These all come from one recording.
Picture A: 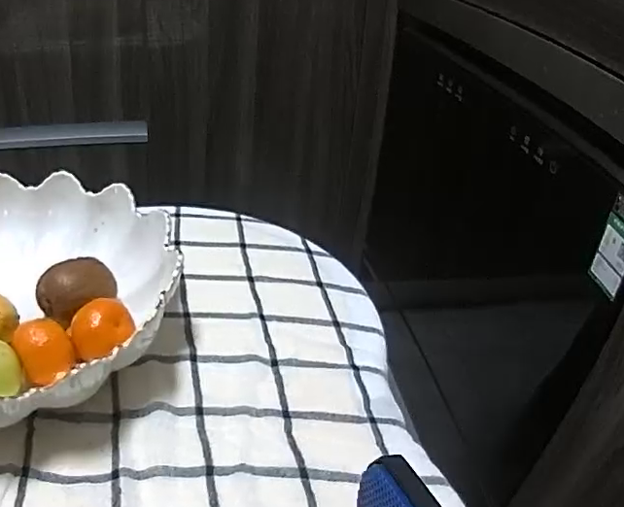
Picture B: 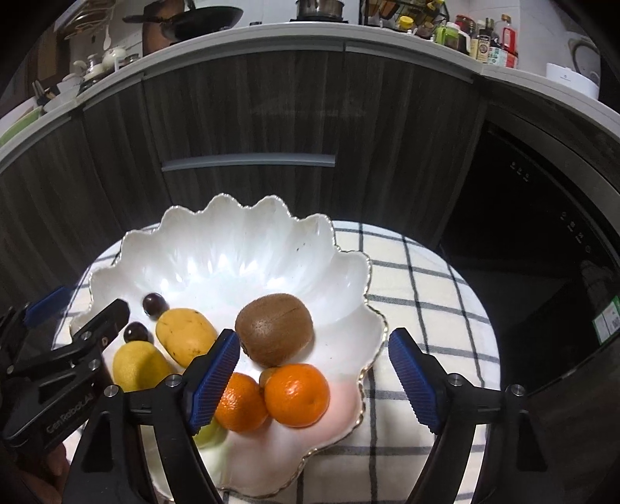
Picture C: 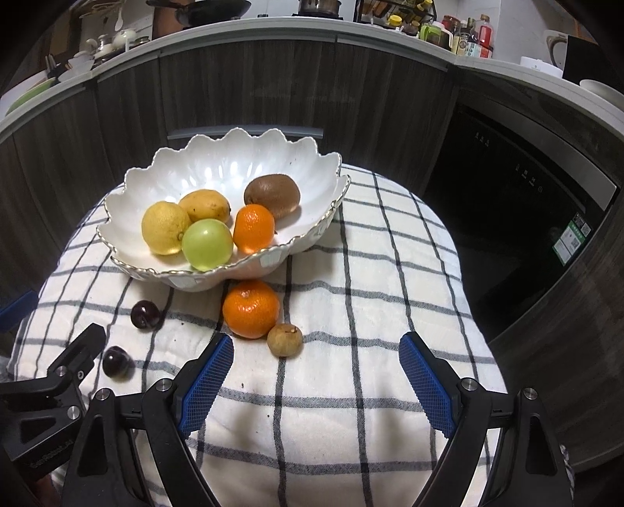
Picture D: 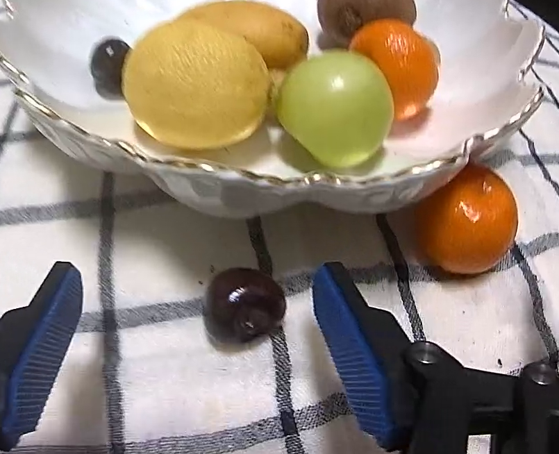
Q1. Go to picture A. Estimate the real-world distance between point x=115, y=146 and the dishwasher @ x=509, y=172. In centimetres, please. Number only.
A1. 63.1

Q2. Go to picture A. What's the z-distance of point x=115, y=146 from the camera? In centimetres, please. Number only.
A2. 95.5

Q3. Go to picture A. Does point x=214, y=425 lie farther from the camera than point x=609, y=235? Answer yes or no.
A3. no

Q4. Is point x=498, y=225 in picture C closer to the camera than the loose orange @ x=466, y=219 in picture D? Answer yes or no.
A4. no

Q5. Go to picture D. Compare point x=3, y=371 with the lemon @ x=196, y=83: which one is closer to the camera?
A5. point x=3, y=371

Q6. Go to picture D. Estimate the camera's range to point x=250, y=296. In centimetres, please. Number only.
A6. 13.7

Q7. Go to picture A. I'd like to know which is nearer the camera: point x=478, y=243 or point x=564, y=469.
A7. point x=564, y=469

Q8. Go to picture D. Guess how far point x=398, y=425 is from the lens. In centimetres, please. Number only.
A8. 7.0

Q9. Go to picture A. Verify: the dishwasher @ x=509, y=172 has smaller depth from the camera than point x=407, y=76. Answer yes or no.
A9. yes

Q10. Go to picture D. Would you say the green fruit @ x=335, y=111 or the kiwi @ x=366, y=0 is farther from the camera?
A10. kiwi

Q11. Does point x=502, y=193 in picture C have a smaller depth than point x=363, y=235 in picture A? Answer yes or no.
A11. yes

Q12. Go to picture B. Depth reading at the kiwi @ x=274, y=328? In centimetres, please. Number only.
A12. 16.8

